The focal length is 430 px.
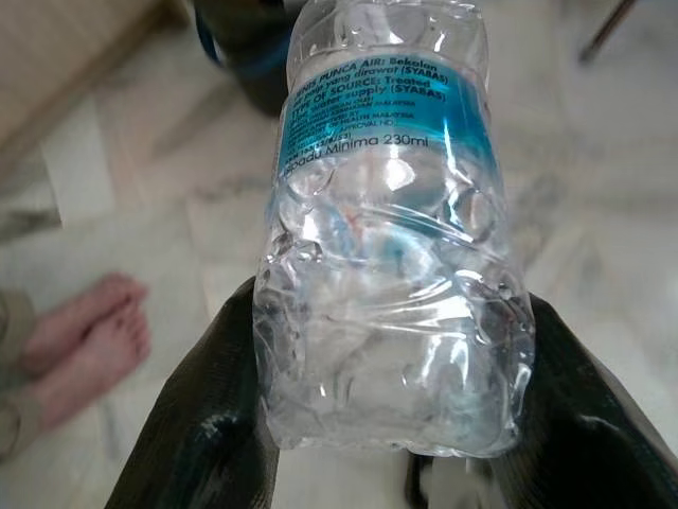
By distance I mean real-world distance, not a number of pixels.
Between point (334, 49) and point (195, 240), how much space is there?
756 mm

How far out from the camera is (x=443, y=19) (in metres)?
0.093

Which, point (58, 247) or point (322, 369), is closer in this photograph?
point (322, 369)

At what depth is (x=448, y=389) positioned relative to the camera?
6.2 cm

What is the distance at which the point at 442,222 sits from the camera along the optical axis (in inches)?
2.71

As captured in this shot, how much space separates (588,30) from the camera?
88.4cm

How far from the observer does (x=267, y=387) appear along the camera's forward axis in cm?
6.8

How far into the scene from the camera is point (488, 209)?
0.072 metres

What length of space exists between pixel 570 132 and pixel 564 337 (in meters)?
0.899

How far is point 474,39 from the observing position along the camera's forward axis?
94 millimetres

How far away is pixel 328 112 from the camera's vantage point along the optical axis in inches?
3.20

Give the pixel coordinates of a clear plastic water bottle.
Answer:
[391, 224]

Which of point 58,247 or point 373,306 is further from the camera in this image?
point 58,247

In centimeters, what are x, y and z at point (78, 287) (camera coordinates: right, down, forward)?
(-49.6, 6.5, 79.9)

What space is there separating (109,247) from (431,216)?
87.3 centimetres

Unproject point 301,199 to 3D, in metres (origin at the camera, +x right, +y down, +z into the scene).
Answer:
(-0.007, -0.009, 0.076)

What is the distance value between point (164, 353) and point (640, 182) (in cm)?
92.1
